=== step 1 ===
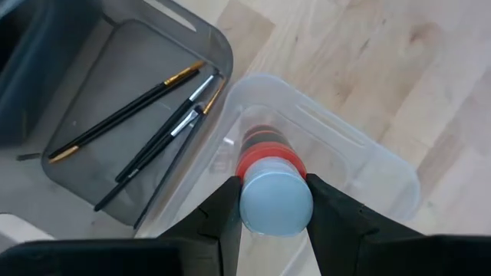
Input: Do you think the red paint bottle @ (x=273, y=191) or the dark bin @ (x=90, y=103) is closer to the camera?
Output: red paint bottle
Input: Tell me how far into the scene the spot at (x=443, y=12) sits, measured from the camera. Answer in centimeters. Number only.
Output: 22.4
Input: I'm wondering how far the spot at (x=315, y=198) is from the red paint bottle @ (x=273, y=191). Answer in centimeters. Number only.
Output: 1.5
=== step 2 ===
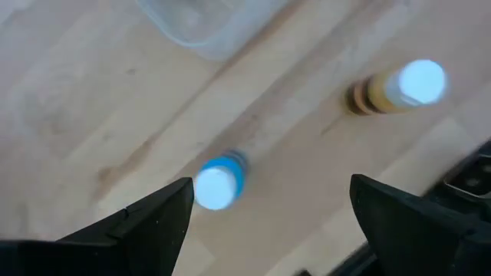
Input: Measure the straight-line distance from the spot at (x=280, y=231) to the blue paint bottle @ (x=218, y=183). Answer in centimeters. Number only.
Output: 13.0
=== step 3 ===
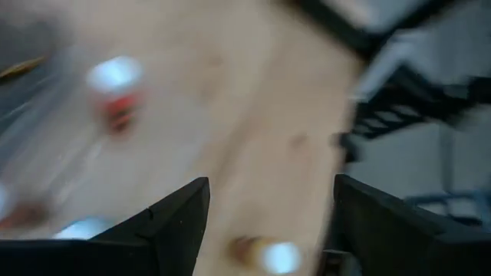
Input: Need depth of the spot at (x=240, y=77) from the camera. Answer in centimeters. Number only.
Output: 36.8
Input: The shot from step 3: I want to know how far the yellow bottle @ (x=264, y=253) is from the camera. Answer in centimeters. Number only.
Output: 24.0
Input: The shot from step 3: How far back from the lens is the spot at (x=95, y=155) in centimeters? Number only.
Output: 26.3
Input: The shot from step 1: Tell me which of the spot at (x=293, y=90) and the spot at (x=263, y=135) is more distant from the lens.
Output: spot at (x=293, y=90)
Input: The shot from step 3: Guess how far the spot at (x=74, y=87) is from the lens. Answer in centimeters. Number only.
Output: 27.2
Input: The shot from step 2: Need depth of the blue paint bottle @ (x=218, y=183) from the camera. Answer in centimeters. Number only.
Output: 15.6
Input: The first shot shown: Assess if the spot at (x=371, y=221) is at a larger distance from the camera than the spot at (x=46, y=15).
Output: No
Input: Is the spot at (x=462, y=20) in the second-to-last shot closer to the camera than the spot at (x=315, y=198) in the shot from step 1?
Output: No
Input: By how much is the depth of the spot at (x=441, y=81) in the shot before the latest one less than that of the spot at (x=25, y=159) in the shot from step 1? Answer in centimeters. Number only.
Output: 8.6
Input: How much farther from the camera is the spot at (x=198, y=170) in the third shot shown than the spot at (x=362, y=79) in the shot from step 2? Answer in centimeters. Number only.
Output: 7.3
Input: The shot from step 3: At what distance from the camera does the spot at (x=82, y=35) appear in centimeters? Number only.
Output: 29.1
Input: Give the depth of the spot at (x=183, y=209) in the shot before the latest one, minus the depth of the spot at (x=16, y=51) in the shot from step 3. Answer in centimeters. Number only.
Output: -16.5
